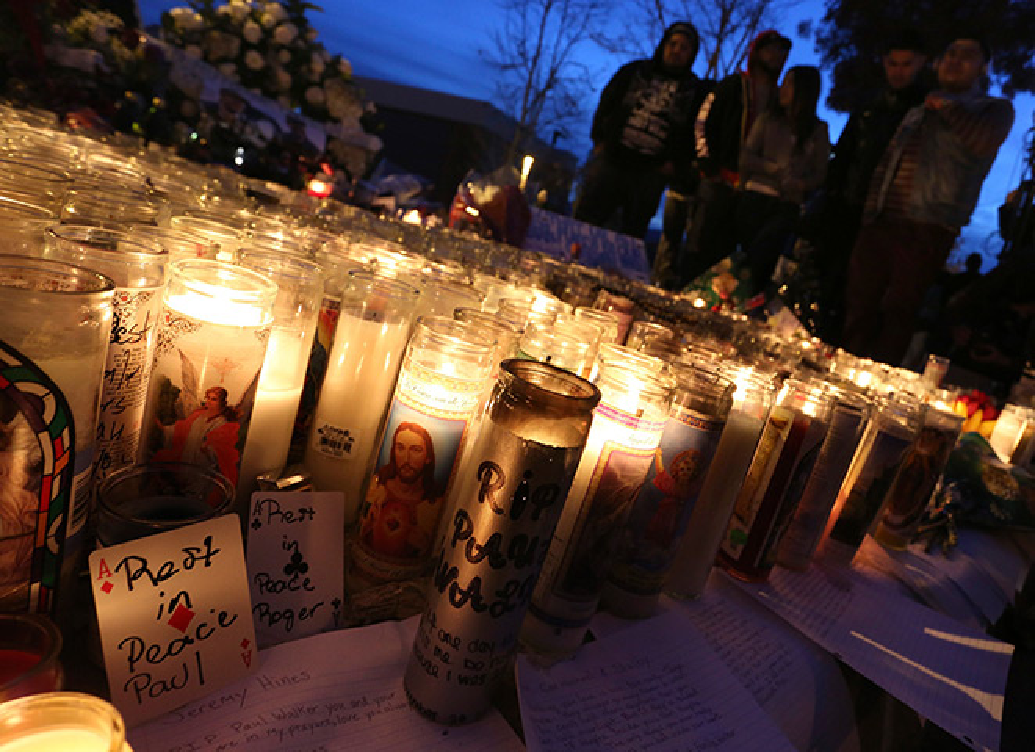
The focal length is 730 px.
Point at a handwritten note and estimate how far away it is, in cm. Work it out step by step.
Location: (173, 616)
Endpoints: (140, 721), (202, 522)
Apparent size = √((202 - 140)² + (721 - 522)²) = 208 px
Real size ≈ 9.6 cm
Distance = focal length · real size / apparent size = 730 · 9.6 / 208 = 33.7 cm
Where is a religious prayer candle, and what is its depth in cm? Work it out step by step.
Location: (498, 539)
Endpoints: (439, 721), (555, 367)
Apparent size = √((555 - 439)² + (721 - 367)²) = 373 px
Real size ≈ 18.6 cm
Distance = focal length · real size / apparent size = 730 · 18.6 / 373 = 36.4 cm
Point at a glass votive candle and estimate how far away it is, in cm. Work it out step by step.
Location: (158, 500)
Endpoints: (97, 513), (232, 484)
Apparent size = √((232 - 97)² + (513 - 484)²) = 138 px
Real size ≈ 6.7 cm
Distance = focal length · real size / apparent size = 730 · 6.7 / 138 = 35.4 cm
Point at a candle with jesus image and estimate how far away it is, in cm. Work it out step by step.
Location: (418, 451)
Endpoints: (362, 618), (462, 323)
Apparent size = √((462 - 362)² + (618 - 323)²) = 311 px
Real size ≈ 18.9 cm
Distance = focal length · real size / apparent size = 730 · 18.9 / 311 = 44.4 cm
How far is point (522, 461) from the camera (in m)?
0.35
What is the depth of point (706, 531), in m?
0.56
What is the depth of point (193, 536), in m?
0.34
